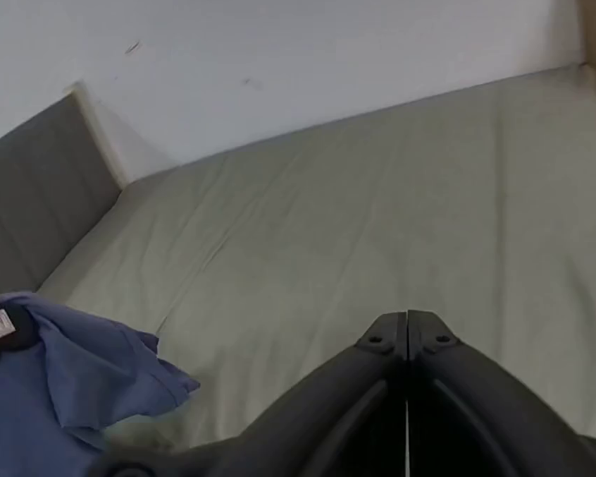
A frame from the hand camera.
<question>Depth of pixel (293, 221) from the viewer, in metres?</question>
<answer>roughly 0.724 metres</answer>
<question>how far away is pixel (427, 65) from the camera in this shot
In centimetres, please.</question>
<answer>roughly 93.7 centimetres</answer>
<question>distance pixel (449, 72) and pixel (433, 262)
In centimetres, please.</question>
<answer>roughly 67.1 centimetres</answer>
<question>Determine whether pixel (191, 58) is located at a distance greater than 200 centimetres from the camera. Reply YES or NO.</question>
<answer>NO</answer>
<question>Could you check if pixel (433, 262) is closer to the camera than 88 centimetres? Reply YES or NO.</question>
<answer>YES</answer>
